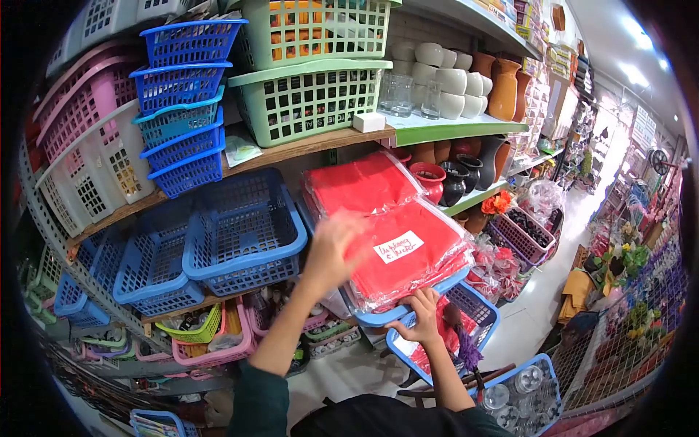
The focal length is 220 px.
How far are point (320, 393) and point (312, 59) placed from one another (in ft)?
5.319

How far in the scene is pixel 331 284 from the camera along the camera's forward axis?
34.0cm

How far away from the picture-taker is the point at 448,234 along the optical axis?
17.80 inches

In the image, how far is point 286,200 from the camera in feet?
1.966

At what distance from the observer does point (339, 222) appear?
38.0 cm

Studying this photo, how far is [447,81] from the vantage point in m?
0.525

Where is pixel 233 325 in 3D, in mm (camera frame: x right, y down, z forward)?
(-428, 386, 640)

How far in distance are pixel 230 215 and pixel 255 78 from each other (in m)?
0.589

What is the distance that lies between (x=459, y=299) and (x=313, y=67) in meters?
0.963

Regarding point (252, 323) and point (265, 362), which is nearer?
point (265, 362)

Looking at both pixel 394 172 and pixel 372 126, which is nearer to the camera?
pixel 372 126

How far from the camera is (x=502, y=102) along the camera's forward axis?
2.154 feet

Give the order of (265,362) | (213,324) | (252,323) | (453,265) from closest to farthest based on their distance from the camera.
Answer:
(265,362) < (453,265) < (213,324) < (252,323)

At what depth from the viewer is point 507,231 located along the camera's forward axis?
1.119 meters

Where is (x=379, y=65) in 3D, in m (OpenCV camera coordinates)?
(0.046, -0.277, 0.338)

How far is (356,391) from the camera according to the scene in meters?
1.102

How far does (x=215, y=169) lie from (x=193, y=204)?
1.659ft

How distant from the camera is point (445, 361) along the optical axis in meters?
0.355

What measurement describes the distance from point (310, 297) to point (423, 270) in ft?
0.678

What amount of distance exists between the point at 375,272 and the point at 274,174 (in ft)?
1.814

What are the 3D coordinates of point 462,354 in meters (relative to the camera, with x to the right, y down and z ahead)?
(0.356, 0.454, 0.569)

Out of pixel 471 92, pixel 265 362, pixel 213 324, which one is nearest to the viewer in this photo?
pixel 265 362

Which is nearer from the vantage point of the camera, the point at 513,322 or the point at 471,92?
the point at 471,92
